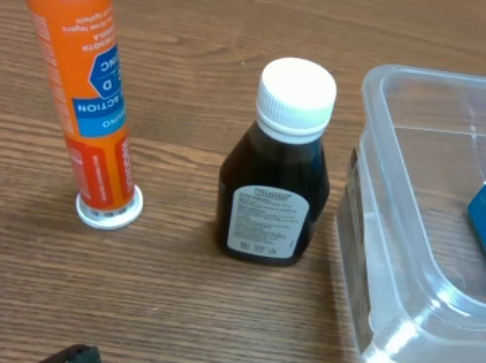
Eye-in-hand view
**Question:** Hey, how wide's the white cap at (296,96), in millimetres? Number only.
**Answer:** 27

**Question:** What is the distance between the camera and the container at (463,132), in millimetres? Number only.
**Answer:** 259

